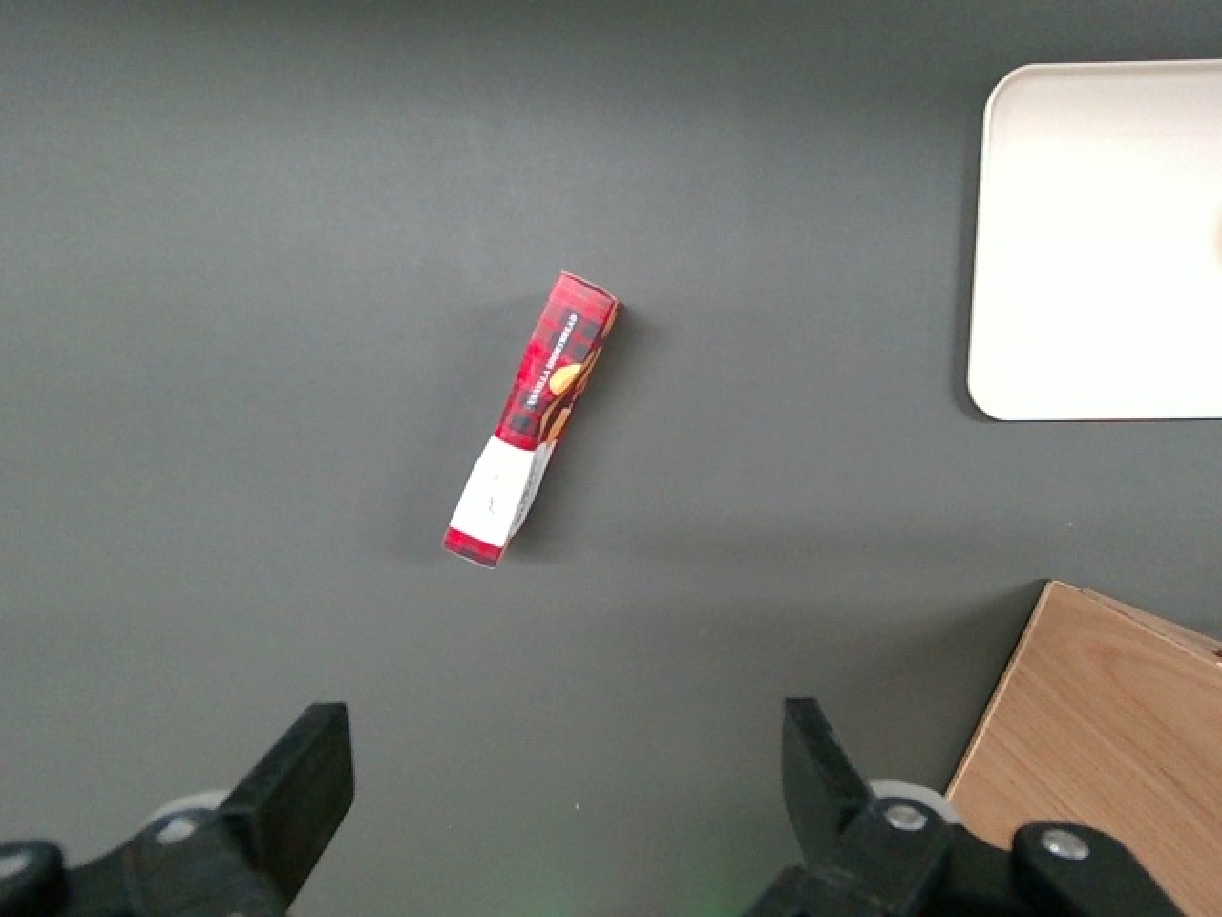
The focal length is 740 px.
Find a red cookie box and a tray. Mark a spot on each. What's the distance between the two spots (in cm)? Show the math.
Red cookie box: at (533, 417), depth ≈ 50.2 cm
Tray: at (1098, 230), depth ≈ 57.2 cm
Offset across the image ≈ 45.7 cm
Depth offset = 57.2 - 50.2 = 7.0 cm
Distance = √(offset across the image² + depth offset²) = √(45.7² + 7.0²) = 46.2 cm
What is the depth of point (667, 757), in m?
0.652
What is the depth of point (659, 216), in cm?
57.6
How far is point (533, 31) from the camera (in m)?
0.555
